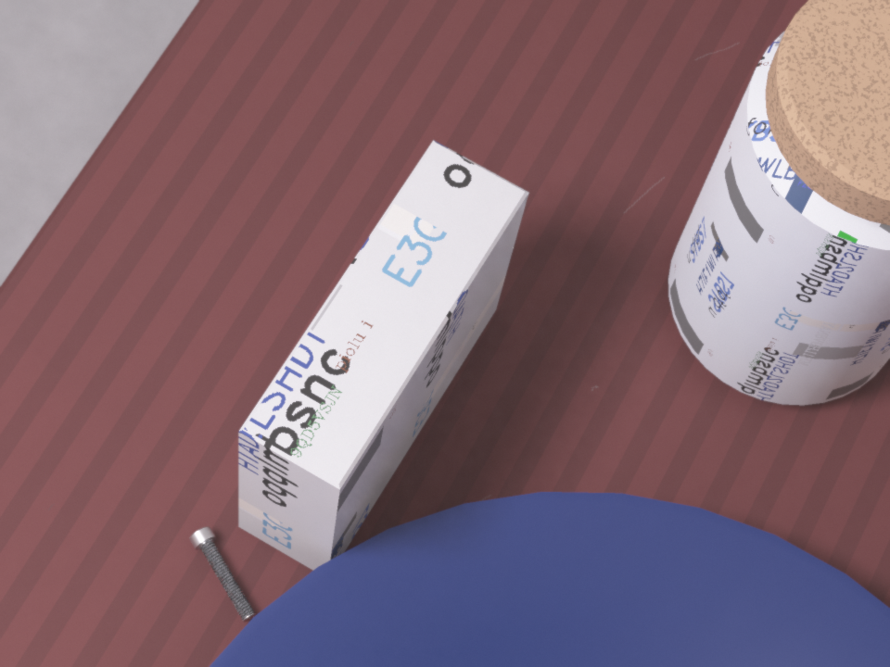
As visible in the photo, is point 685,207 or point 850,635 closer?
point 850,635

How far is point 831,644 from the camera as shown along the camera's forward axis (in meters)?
0.529

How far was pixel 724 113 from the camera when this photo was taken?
608 millimetres

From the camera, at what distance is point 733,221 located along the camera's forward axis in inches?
20.04

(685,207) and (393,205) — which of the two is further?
(685,207)

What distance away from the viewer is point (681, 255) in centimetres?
56.0

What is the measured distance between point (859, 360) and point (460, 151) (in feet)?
0.432

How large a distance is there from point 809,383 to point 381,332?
0.129 meters

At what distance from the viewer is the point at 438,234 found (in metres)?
0.502

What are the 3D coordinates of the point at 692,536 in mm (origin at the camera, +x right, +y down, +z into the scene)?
(64, 53, 534)

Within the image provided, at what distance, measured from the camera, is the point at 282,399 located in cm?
48.1

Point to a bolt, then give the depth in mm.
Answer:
(222,571), 534 mm

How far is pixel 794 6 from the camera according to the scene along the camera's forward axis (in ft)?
2.051

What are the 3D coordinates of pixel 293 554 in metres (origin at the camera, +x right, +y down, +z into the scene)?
(-0.040, 0.058, 0.538)

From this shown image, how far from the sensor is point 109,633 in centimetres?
52.9

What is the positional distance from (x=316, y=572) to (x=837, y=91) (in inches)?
6.89

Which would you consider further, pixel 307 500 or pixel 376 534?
pixel 376 534

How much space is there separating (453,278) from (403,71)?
124mm
